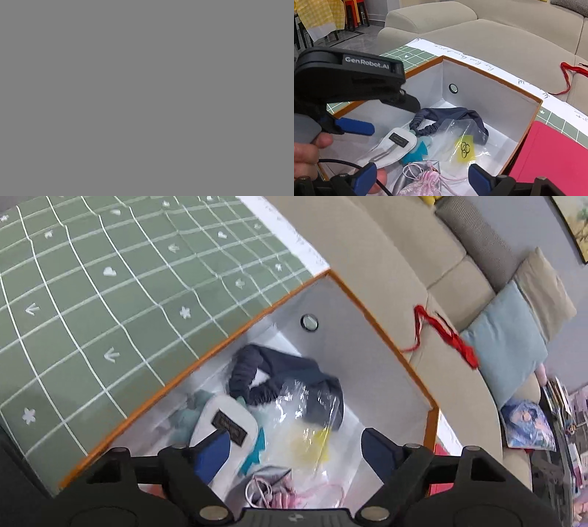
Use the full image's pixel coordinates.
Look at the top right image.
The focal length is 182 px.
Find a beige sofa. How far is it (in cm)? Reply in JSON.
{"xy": [511, 37], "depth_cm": 75.3}
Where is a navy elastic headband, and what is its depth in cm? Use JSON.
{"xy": [440, 115], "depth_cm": 36.3}
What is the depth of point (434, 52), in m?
0.618
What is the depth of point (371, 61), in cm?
12.2
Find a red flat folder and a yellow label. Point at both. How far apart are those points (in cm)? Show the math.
Red flat folder: at (554, 161), depth ≈ 16.1 cm
Yellow label: at (462, 139), depth ≈ 29.4 cm
Offset in the image plane ≈ 8.4 cm
Depth offset = 29.4 - 16.1 = 13.3 cm
Distance = √(offset in the image plane² + depth offset²) = √(8.4² + 13.3²) = 15.7 cm
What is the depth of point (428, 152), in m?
0.316
